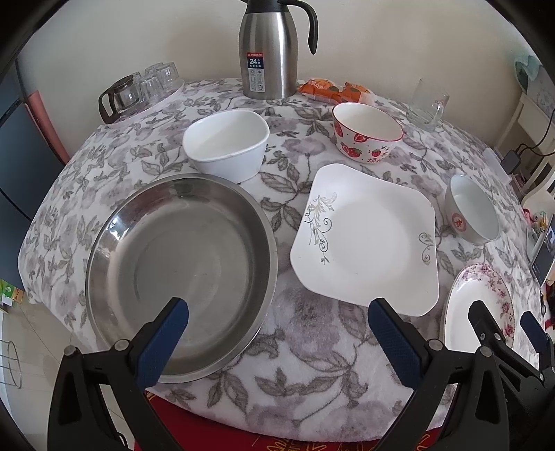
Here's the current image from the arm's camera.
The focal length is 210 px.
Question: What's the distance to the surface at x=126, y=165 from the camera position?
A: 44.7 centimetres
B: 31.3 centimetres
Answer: B

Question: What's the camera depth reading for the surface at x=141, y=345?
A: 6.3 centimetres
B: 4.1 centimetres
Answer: A

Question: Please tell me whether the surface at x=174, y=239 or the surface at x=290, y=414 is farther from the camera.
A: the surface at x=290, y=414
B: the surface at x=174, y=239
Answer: B

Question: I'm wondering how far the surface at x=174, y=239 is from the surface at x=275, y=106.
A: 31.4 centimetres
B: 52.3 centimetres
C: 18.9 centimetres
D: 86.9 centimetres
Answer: A

